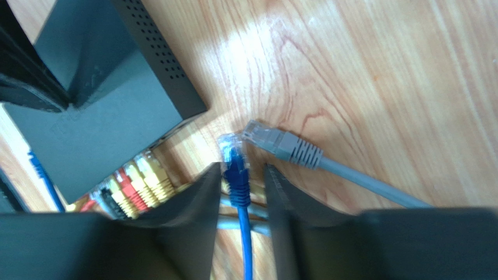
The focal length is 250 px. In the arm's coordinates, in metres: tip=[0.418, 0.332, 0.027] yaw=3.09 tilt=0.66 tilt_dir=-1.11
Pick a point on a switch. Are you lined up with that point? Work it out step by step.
Switch: at (88, 111)
Where the gripper would land if lowered straight down: (245, 168)
Offset right in the picture ≈ -0.103 m
Offset up in the picture ≈ 0.032 m
Picture right, in the arm's axes = (cos(yaw), sin(yaw)) = (cos(3.09), sin(3.09)) = (-0.999, 0.052)
Picture up, in the arm's axes = (-sin(yaw), cos(yaw)) = (-0.052, -0.999)
Move = offset right × picture right + offset up × picture up = -0.103 × (-0.999, 0.052) + 0.032 × (-0.052, -0.999) = (0.101, -0.037) m
New position = tip + move = (0.418, 0.332) + (0.101, -0.037) = (0.519, 0.295) m
Length of the move = √(0.101² + (-0.037)²) = 0.108 m
Lined up (within 0.02 m)? 0.108 ≥ 0.02, so no
